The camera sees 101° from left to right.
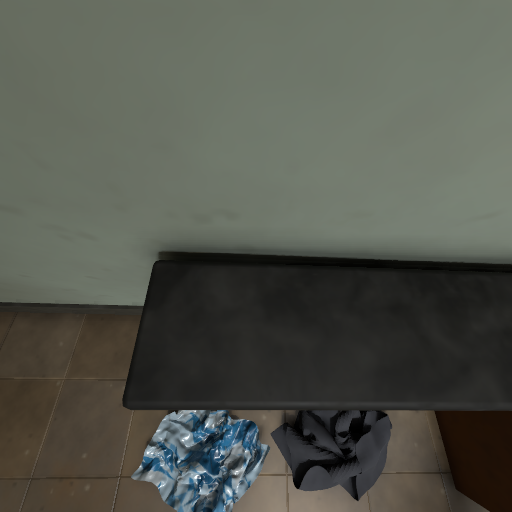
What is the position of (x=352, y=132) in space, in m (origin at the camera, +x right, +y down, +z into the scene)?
(0.047, -0.060, 0.101)

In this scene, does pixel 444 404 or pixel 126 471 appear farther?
pixel 126 471

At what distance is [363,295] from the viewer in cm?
20.1

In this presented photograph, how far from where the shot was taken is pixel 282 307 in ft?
0.630

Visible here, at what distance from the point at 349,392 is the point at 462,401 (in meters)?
0.093

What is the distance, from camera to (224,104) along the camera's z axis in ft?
0.298

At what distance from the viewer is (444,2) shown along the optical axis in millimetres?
63

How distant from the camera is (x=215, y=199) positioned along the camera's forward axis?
0.149m

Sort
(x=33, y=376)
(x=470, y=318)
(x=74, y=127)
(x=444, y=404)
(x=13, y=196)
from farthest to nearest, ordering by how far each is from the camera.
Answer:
1. (x=33, y=376)
2. (x=470, y=318)
3. (x=444, y=404)
4. (x=13, y=196)
5. (x=74, y=127)

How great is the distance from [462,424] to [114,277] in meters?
0.804

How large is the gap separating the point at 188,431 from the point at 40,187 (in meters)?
0.590

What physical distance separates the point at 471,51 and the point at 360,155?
0.047 m

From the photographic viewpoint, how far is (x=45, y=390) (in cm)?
52.9

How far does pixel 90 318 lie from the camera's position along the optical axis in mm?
603

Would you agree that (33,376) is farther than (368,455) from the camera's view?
Yes

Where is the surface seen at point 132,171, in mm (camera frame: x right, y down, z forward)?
(-74, -51, 126)

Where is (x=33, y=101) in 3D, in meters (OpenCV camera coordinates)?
(-0.096, -0.067, 0.091)

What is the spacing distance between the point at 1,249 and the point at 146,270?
0.145 m

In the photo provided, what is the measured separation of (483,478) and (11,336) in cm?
118.3

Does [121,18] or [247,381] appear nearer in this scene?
[121,18]

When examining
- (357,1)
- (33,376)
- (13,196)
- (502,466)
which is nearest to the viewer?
(357,1)

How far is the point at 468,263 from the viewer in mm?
248

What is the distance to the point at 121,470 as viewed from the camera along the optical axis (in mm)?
479
